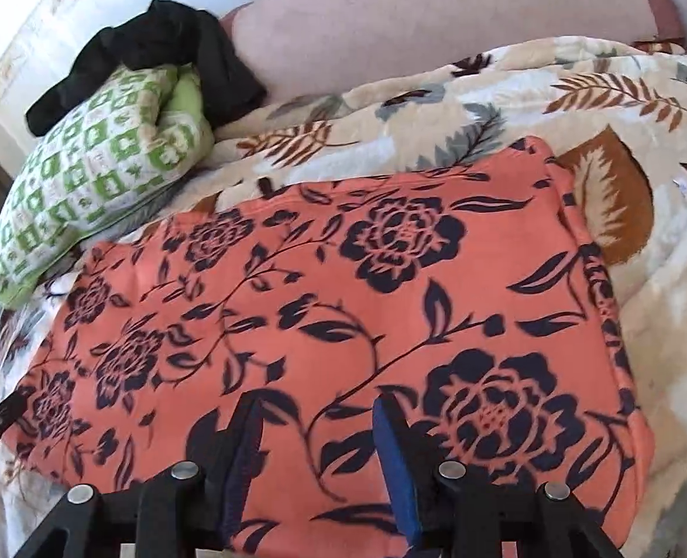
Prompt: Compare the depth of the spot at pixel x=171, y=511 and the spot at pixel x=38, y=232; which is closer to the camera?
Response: The spot at pixel x=171, y=511

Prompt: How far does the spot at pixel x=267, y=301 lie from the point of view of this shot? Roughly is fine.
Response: Approx. 22 centimetres

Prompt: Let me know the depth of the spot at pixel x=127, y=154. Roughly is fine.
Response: Approx. 37 centimetres

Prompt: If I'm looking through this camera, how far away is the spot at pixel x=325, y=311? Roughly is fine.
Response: Approx. 19 centimetres

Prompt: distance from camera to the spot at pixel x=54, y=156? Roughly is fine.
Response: Approx. 37 centimetres

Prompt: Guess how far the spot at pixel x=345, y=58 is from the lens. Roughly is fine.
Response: Approx. 40 centimetres

